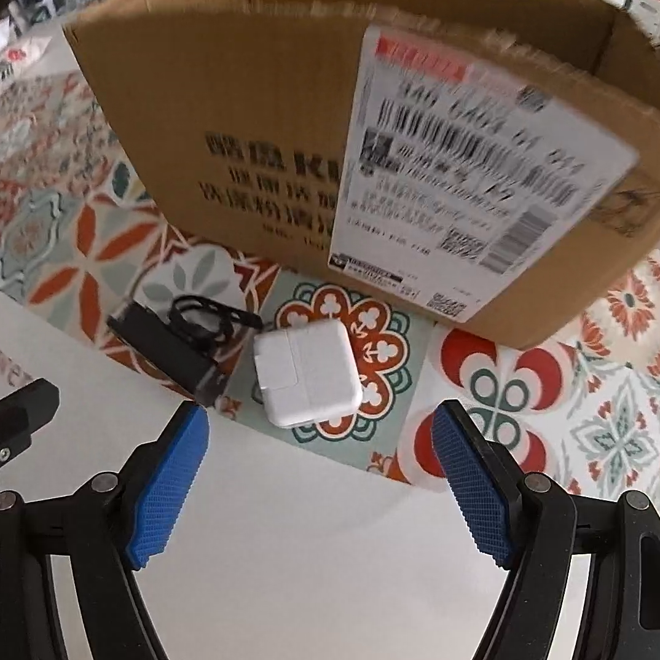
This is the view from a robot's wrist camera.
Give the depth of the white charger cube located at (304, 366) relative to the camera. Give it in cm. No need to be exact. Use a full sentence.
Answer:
Looking through the camera, the white charger cube located at (304, 366) is about 17 centimetres away.
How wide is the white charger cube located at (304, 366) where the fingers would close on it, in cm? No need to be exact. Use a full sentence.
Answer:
Width-wise, the white charger cube located at (304, 366) comes in at 4 centimetres.
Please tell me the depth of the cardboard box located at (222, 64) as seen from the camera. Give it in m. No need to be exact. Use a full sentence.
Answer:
The z-distance from the camera to the cardboard box located at (222, 64) is 0.10 metres.
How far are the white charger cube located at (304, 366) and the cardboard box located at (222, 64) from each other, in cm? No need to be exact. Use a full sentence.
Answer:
A string stretched from the white charger cube located at (304, 366) to the cardboard box located at (222, 64) would measure 13 centimetres.
